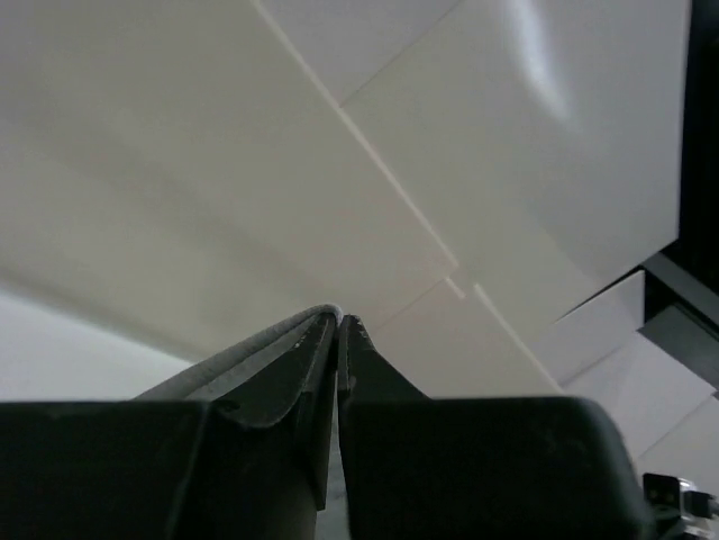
In terms of distance from the camera, does the spot at pixel <421, 100> exceed the spot at pixel <695, 465>? Answer: no
Need the farther of the spot at pixel <81, 44> and the spot at pixel <524, 192> from the camera. Answer: Comparing how far the spot at pixel <81, 44> and the spot at pixel <524, 192> are from the camera, the farther is the spot at pixel <524, 192>.
How much more remote from the camera is the spot at pixel <73, 171> than the spot at pixel <344, 367>? A rough figure will do. Answer: Behind the spot at pixel <344, 367>, at a greater camera distance, sits the spot at pixel <73, 171>, by 0.49 m.
If I'm looking through this camera, how far away is the spot at pixel <280, 55>? A rough figure will do. Answer: From where the picture was taken, the spot at pixel <280, 55> is about 0.59 m away.
Q: distance between the spot at pixel <73, 171> and the spot at pixel <524, 192>? A rough figure will do. Answer: Going straight from the spot at pixel <73, 171> to the spot at pixel <524, 192> covers 0.87 m.
